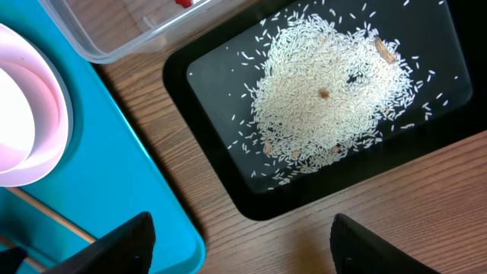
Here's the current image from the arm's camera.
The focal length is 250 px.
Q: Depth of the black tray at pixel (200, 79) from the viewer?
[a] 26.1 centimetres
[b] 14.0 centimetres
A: a
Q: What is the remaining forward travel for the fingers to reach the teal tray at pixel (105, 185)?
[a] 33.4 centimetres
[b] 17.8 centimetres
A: b
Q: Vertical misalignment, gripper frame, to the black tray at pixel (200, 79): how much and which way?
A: 1.7 centimetres up
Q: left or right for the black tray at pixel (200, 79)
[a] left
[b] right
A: a
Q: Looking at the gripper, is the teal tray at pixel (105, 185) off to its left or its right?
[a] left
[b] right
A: a
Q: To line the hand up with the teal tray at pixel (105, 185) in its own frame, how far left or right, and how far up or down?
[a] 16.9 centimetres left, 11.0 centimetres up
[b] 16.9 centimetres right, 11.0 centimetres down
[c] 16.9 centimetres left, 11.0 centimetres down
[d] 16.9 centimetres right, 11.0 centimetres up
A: c
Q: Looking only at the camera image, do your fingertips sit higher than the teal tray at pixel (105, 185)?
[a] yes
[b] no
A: b
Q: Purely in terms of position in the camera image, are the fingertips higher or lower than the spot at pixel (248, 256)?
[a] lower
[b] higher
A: b
